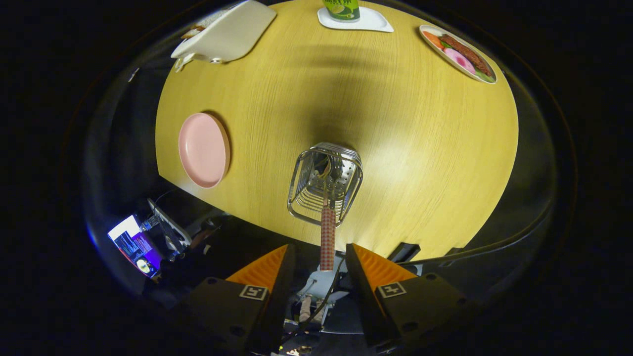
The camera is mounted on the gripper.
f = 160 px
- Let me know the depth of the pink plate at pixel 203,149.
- Roughly 13.0 in.
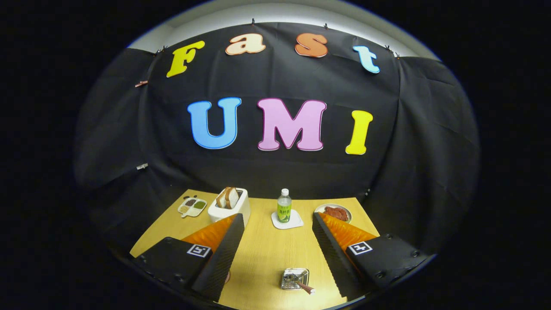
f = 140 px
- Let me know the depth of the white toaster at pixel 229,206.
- Roughly 20.5 in.
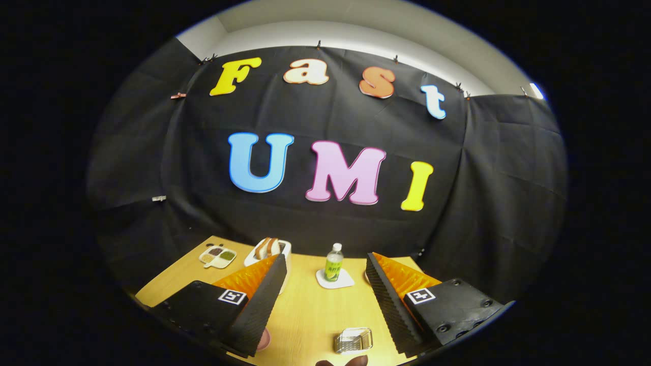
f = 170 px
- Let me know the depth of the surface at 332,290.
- Roughly 21.1 in.
